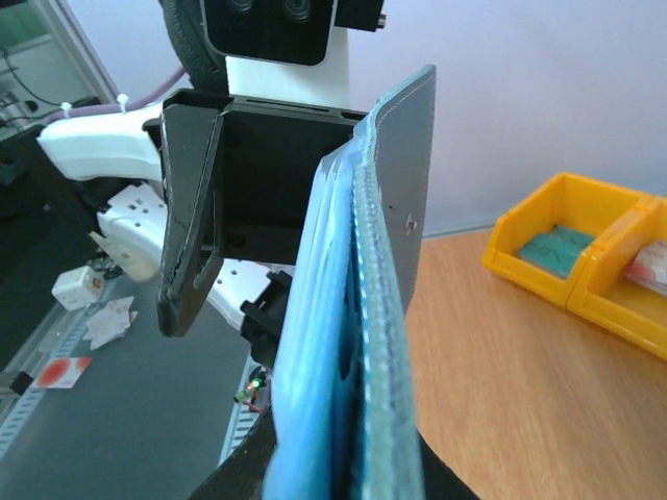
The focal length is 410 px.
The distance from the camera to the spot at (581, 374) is 0.435 meters.
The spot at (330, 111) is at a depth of 0.164 meters.
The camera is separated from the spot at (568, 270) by 0.523 meters.
